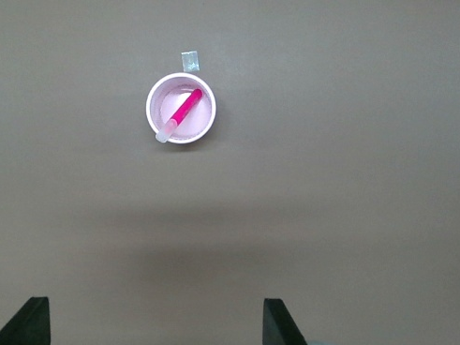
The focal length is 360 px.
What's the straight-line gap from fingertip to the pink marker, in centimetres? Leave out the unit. 32
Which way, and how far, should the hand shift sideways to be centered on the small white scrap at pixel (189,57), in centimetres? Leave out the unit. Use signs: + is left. -2
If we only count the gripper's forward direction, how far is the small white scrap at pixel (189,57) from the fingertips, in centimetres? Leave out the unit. 40
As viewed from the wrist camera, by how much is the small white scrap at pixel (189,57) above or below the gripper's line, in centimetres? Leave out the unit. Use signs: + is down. -20
